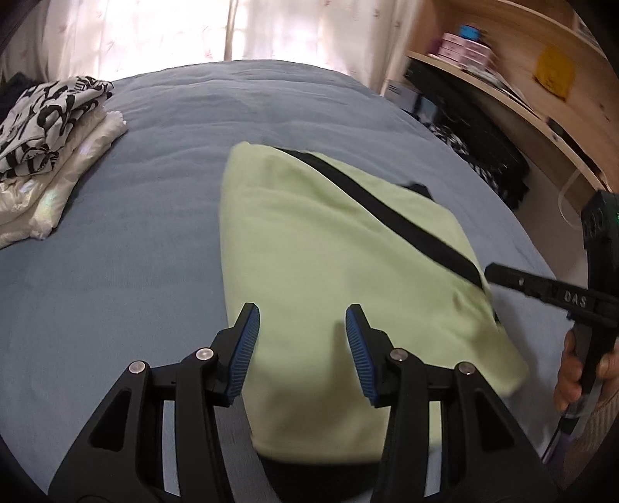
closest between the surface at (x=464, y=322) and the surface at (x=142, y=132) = surface at (x=464, y=322)
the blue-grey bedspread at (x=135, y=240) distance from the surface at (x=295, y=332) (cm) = 20.9
